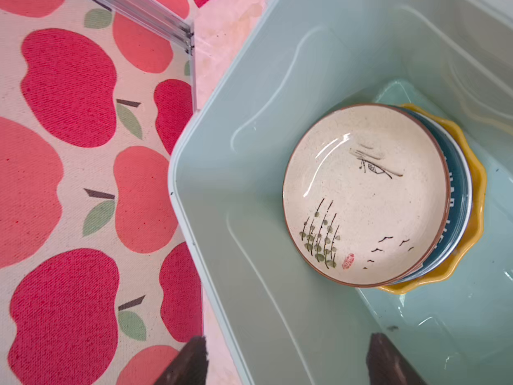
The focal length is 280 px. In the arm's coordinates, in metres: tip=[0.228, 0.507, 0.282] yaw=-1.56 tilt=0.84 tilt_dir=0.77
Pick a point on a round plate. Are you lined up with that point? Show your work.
Round plate: at (365, 188)
Spot straight below the gripper: (416, 269)
Offset right in the image ≈ -0.052 m
Offset up in the image ≈ 0.077 m
Image right, in the arm's axes = (cos(yaw), sin(yaw)) = (cos(-1.56), sin(-1.56)) = (0.011, -1.000)
Image up, in the arm's axes = (-sin(yaw), cos(yaw)) = (1.000, 0.011)
Move = offset right × image right + offset up × image up = -0.052 × (0.011, -1.000) + 0.077 × (1.000, 0.011) = (0.076, 0.053) m
Goal = tip + move = (0.228, 0.507) + (0.076, 0.053) = (0.304, 0.560) m
Distance to move = √(0.076² + 0.053²) = 0.093 m
Lined up (within 0.02 m)? 0.093 ≥ 0.02, so no
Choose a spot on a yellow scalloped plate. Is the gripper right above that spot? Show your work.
Yellow scalloped plate: at (440, 274)
Spot straight below the gripper: (416, 269)
Offset right in the image ≈ 0.015 m
Offset up in the image ≈ -0.007 m
Image right, in the arm's axes = (cos(yaw), sin(yaw)) = (cos(-1.56), sin(-1.56)) = (0.011, -1.000)
Image up, in the arm's axes = (-sin(yaw), cos(yaw)) = (1.000, 0.011)
Move = offset right × image right + offset up × image up = 0.015 × (0.011, -1.000) + (-0.007) × (1.000, 0.011) = (-0.007, -0.015) m
Goal = tip + move = (0.228, 0.507) + (-0.007, -0.015) = (0.221, 0.492) m
Distance to move = √((-0.007)² + (-0.015)²) = 0.017 m
Lined up (within 0.02 m)? 0.017 < 0.02, so yes
